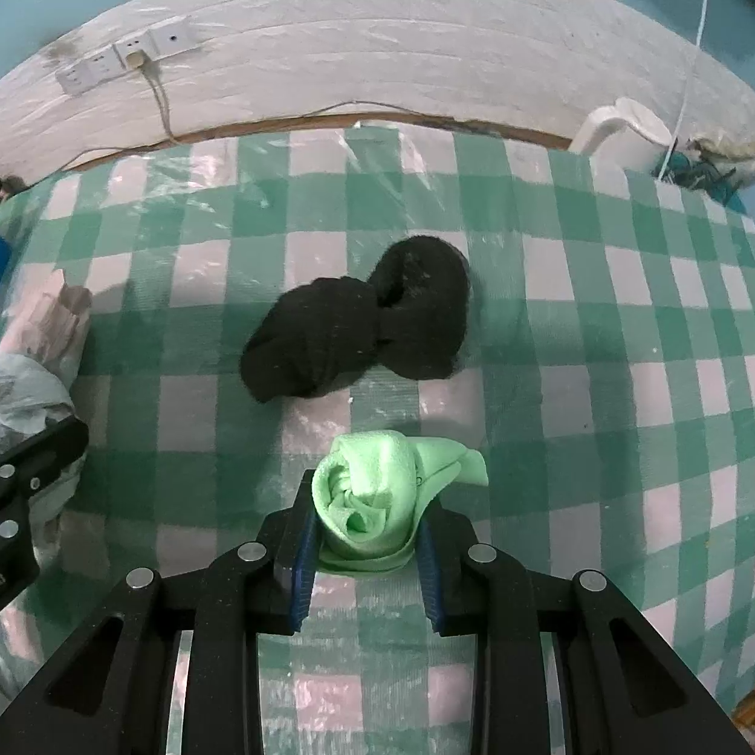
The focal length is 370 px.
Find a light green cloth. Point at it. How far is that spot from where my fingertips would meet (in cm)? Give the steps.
Where the fingertips would meet: pixel (369, 492), depth ≈ 12.9 cm
Light green cloth: pixel (374, 485), depth ≈ 10.1 cm
Forward = object depth - fingertip depth = 10.1 - 12.9 = -2.8 cm
Right of the fingertips ≈ 0.1 cm
Down from the fingertips ≈ -1.0 cm
Distance = √(forward² + right² + down²) = √((-2.8)² + 0.1² + (-1.0)²) = 3.0 cm
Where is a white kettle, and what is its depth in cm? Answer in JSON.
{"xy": [622, 133], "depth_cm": 39.0}
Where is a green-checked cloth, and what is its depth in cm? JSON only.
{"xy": [625, 389], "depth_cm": 16.4}
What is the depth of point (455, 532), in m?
0.086
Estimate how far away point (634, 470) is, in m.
0.156
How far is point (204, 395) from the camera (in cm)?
16.0
